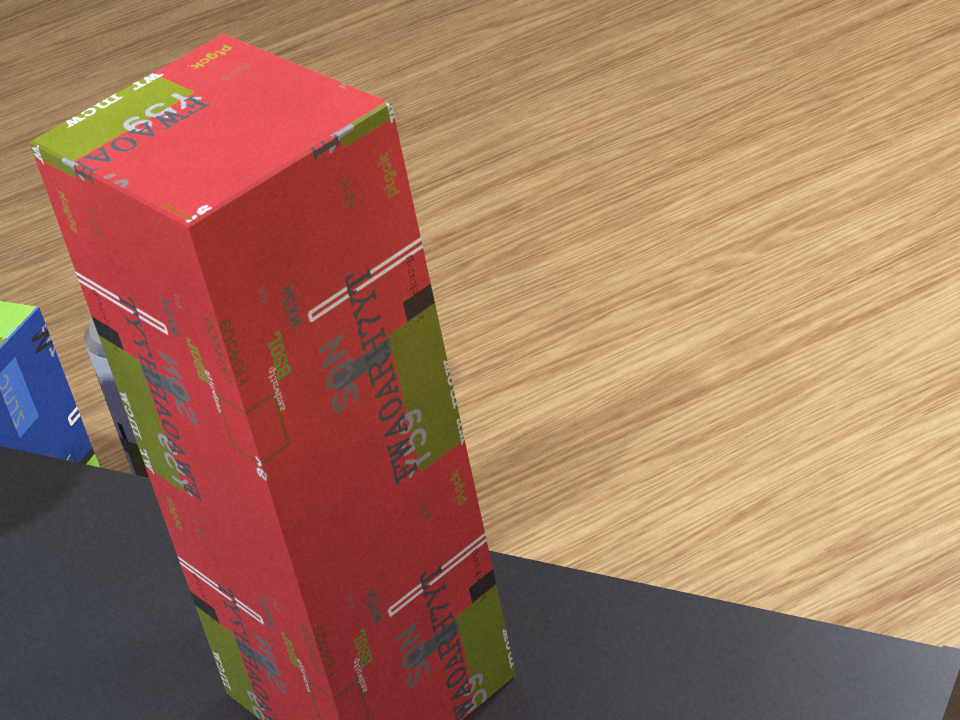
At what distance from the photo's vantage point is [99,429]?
1156mm

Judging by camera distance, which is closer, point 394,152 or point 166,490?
point 394,152

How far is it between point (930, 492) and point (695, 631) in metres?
0.404

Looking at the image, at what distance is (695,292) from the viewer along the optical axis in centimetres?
116.9

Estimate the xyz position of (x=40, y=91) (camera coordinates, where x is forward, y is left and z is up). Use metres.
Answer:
(1.525, 0.358, 0.219)

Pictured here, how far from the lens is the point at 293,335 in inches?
19.55

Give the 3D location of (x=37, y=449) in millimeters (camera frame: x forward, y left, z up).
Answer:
(911, 215, -44)

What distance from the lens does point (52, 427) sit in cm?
91.9

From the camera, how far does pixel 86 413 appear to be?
1.171m

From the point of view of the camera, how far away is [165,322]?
502mm

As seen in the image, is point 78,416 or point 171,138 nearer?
point 171,138

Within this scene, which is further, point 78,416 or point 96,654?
point 78,416

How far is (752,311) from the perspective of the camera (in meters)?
1.144

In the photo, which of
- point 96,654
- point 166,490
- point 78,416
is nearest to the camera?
point 166,490

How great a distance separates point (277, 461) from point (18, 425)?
41.9cm

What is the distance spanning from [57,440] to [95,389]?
26.8 cm

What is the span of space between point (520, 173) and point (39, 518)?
0.643m

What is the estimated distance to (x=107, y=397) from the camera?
3.332 feet

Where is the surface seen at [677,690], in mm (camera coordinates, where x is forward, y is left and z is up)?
(609, -64, -108)

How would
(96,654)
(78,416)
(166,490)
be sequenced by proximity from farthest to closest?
(78,416), (96,654), (166,490)

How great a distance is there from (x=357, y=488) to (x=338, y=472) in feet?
0.035

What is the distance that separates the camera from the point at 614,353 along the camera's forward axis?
1133 millimetres

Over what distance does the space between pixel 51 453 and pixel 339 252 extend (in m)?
0.464
